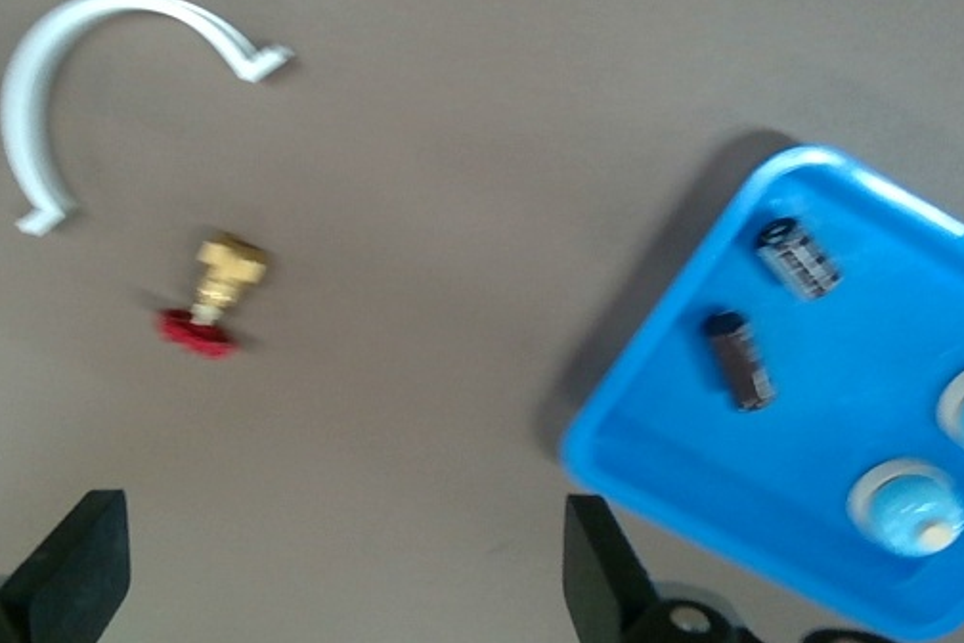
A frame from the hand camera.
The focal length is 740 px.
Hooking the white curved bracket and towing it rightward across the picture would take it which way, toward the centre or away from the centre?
toward the centre
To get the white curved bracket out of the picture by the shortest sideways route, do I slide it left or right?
left
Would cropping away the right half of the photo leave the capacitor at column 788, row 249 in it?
no
